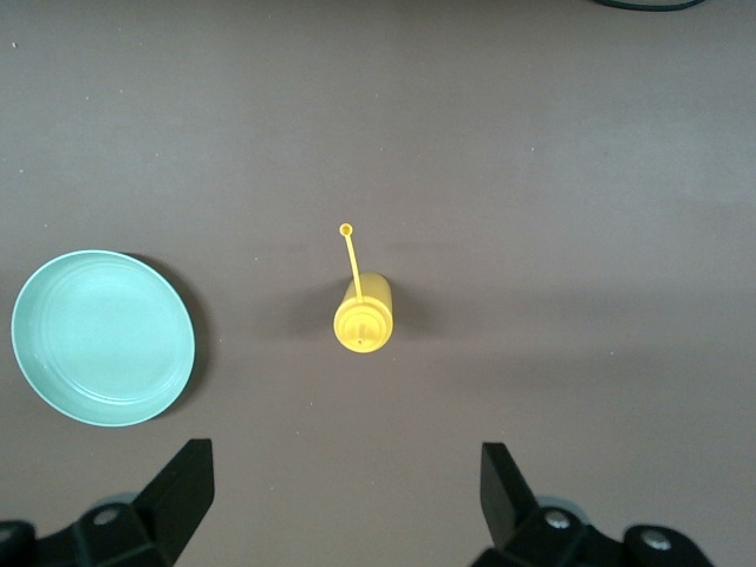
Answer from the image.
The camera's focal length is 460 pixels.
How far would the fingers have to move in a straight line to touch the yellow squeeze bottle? 19.4 centimetres
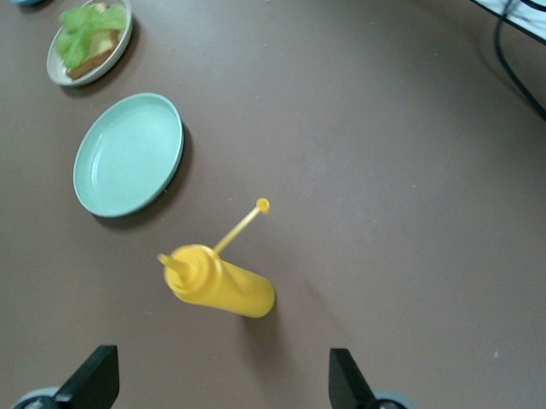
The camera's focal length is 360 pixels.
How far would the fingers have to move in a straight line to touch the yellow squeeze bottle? 11.5 centimetres
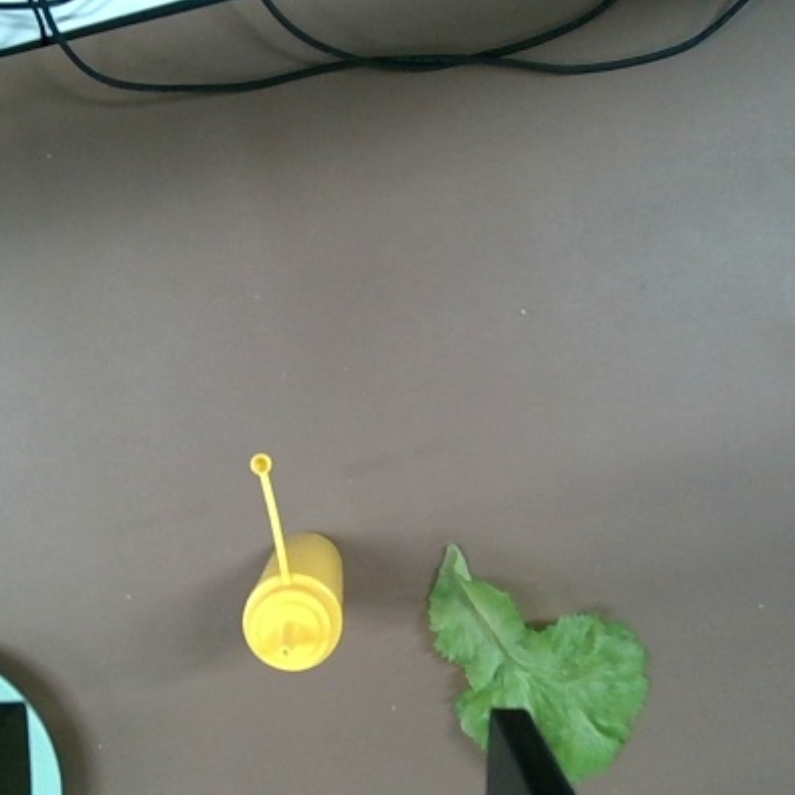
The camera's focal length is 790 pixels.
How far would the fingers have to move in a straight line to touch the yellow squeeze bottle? 19.9 centimetres
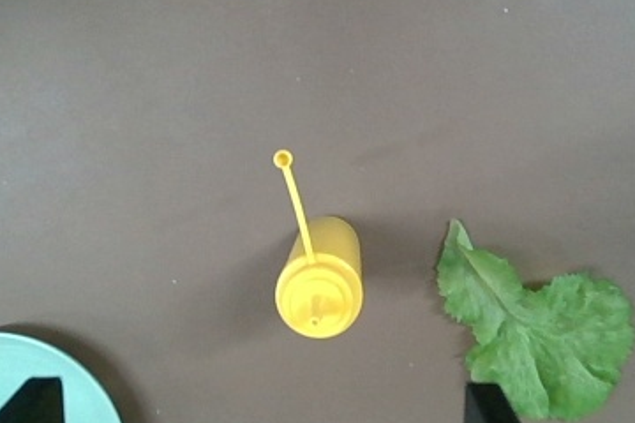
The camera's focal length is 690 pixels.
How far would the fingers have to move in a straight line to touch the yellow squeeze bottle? 19.6 centimetres
